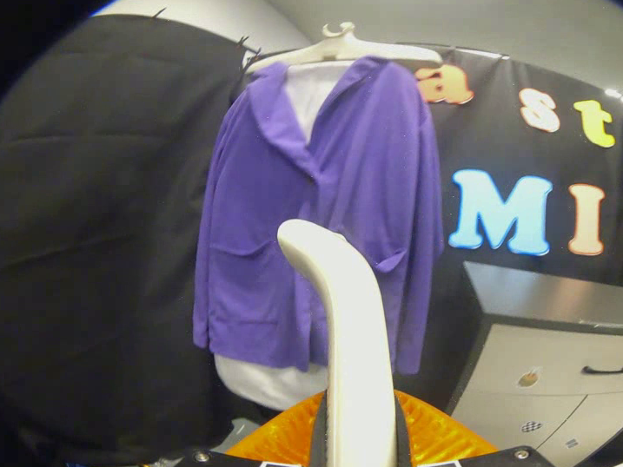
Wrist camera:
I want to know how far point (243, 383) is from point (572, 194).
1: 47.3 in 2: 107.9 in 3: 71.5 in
1

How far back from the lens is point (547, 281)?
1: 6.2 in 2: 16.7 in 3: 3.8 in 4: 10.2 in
2

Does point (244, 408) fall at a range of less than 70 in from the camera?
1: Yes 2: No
1

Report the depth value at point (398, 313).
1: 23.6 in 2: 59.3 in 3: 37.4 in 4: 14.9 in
4

